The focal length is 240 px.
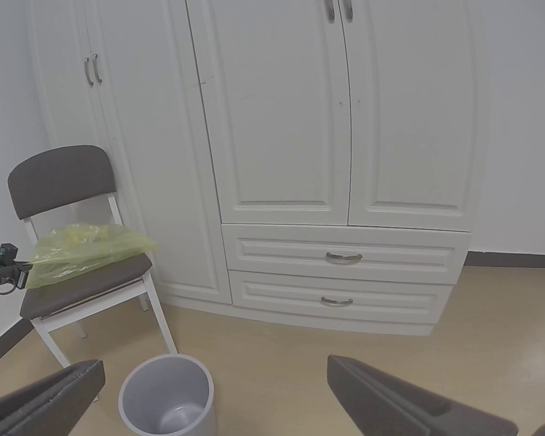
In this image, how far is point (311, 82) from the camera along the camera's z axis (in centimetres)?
59.8

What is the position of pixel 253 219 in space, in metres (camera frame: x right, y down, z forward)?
(-0.059, 0.004, 0.774)

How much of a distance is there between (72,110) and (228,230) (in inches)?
31.29

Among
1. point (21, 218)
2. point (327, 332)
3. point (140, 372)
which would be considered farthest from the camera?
point (327, 332)

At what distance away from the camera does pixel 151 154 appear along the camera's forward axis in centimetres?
73.9

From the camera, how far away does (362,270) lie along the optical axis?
76.8 centimetres

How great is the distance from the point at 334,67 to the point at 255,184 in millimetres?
386

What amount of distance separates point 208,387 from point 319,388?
387 millimetres

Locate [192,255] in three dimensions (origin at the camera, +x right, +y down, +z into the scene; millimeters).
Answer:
(-301, 143, 877)

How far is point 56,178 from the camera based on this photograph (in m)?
0.621

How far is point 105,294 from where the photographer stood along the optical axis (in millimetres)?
519

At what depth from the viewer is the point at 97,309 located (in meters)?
0.506

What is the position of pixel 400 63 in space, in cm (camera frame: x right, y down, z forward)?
(33.5, -38.0, 54.1)

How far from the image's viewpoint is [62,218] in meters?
1.031

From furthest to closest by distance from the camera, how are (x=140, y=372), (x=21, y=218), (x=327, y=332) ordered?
(x=327, y=332) → (x=21, y=218) → (x=140, y=372)

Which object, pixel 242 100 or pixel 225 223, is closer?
pixel 242 100

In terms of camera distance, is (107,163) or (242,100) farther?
(107,163)

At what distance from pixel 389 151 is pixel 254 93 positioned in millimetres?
386

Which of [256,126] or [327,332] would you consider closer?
[256,126]

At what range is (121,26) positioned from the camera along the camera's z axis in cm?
57.1

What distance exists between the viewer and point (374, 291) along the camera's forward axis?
31.38 inches

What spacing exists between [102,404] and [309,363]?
2.412 ft

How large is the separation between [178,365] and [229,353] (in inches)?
12.10
